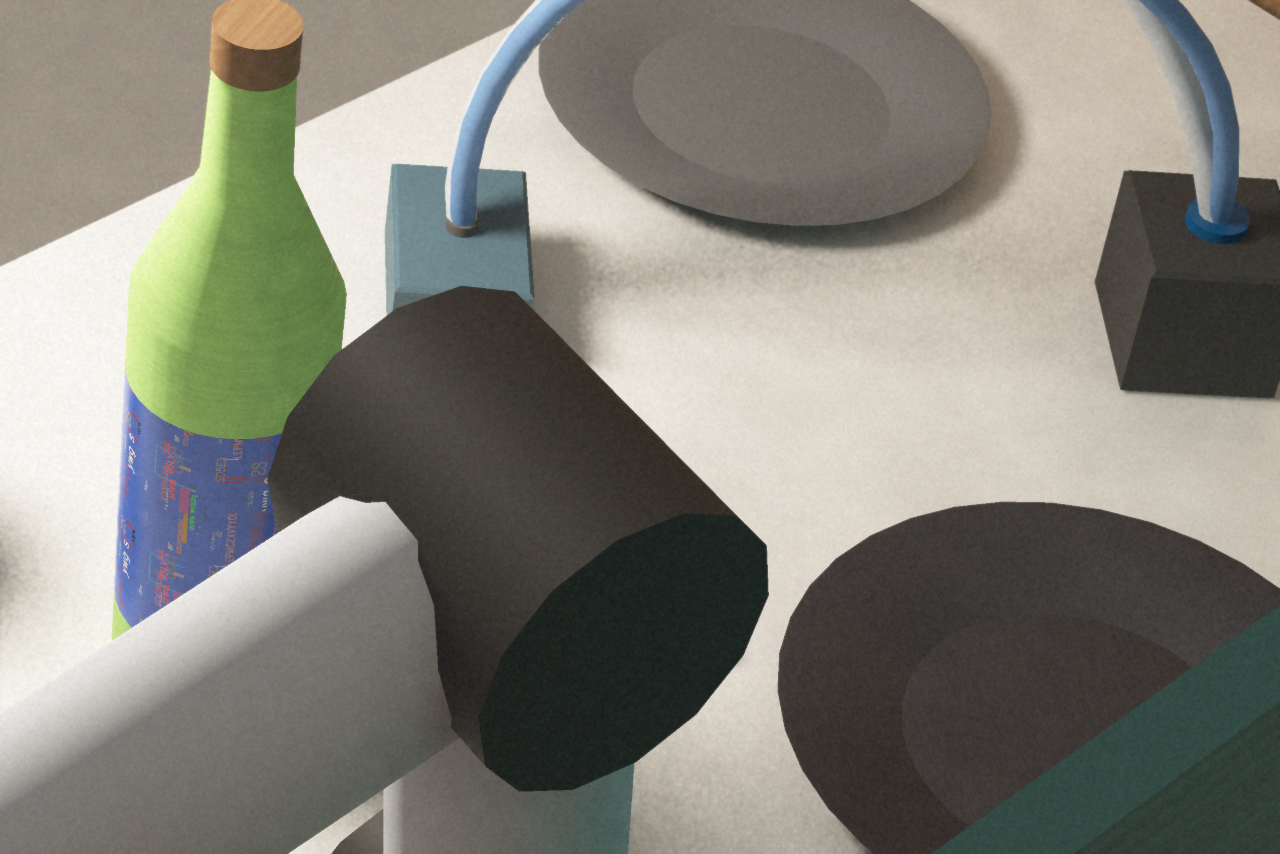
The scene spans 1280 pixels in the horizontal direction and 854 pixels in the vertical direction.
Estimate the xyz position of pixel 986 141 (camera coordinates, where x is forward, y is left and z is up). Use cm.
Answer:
(177.2, -16.1, 13.2)

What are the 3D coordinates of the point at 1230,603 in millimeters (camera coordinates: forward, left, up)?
(1535, -237, -71)

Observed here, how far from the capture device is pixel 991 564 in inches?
60.55

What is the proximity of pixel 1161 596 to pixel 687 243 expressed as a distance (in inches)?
11.15

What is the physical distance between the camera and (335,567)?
3.225ft

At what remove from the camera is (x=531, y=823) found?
1.056m

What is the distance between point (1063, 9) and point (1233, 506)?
0.354m

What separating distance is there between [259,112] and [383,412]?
0.290 metres

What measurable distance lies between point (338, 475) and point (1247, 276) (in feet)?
2.285

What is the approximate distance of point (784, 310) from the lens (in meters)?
1.660

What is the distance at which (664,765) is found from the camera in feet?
4.749

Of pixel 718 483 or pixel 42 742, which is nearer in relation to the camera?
pixel 42 742

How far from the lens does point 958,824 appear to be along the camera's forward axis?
1.437 meters

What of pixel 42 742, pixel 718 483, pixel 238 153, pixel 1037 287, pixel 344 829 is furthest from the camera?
pixel 1037 287

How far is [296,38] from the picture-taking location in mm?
1256

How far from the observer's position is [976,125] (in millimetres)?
1754

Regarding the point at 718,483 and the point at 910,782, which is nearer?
the point at 910,782
